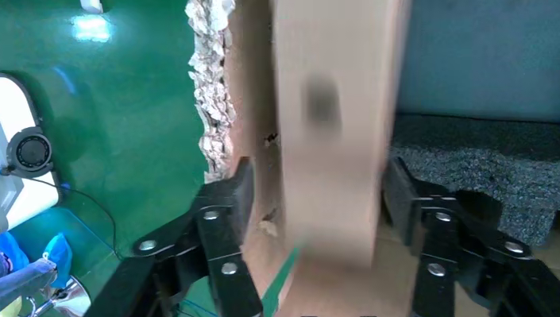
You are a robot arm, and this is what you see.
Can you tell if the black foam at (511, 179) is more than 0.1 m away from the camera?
yes

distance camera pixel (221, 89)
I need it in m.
0.158 m

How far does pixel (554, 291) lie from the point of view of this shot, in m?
0.087 m

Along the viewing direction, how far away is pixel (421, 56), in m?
0.322 m

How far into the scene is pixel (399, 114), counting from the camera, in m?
0.349 m

